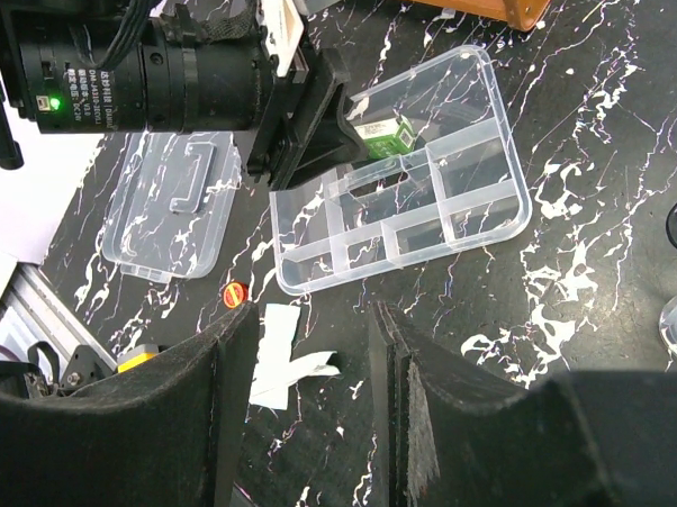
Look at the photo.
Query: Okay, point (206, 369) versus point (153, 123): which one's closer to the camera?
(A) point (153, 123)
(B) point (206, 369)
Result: B
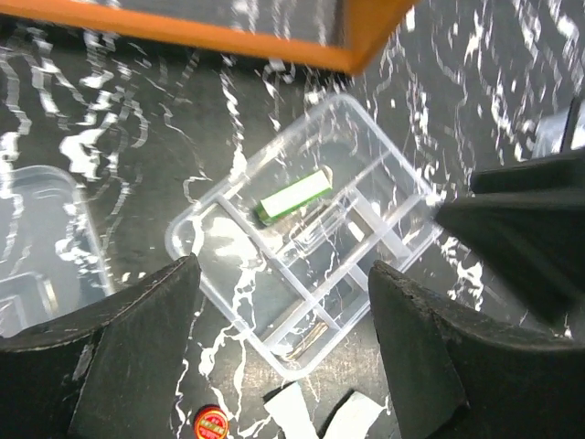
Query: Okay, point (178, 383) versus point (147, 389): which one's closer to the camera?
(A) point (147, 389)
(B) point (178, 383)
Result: A
